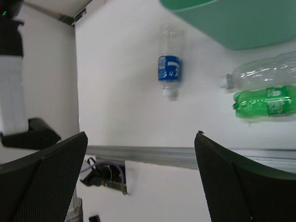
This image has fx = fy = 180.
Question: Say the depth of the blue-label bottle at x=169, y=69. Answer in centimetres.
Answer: 51 cm

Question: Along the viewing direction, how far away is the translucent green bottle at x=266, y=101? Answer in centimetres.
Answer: 36 cm

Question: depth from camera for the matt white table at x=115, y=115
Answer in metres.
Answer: 0.75 m

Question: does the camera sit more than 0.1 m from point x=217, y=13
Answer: Yep

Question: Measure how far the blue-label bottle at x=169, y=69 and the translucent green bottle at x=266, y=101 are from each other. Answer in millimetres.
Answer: 256 mm

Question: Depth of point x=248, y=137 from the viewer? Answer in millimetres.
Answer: 431 mm

